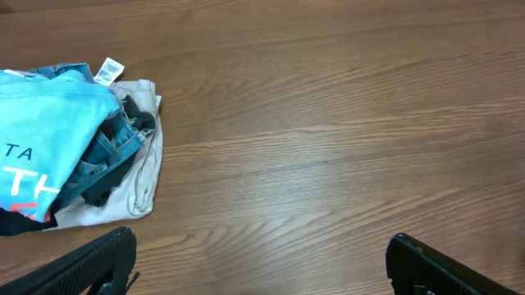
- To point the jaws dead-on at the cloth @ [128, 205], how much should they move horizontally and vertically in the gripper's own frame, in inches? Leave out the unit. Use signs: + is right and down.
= (-8.5, 7.7)
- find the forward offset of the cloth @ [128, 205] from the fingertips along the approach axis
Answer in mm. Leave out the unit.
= 269
